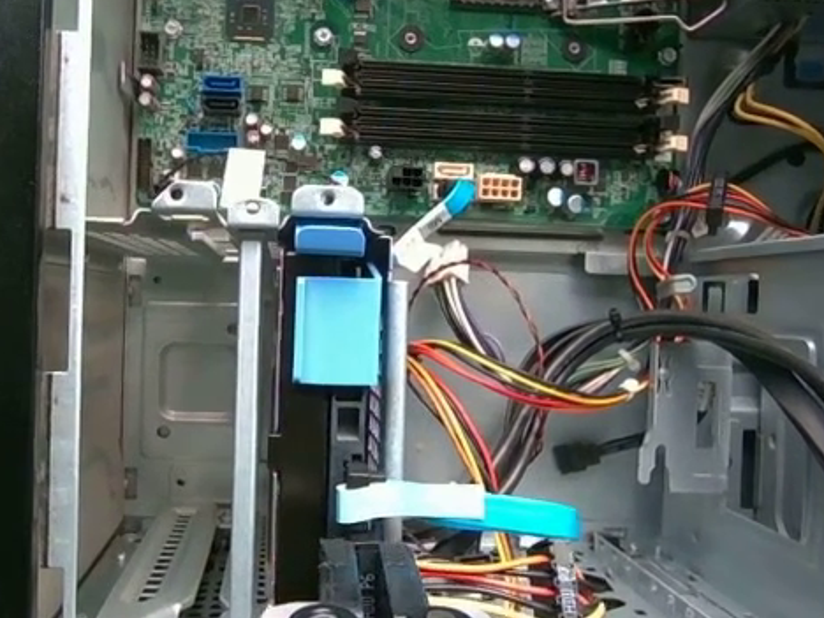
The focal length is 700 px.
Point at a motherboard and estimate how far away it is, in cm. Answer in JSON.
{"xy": [354, 29], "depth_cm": 31.0}
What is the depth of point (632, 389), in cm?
27.1
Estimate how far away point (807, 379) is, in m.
0.22
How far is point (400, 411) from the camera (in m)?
0.18
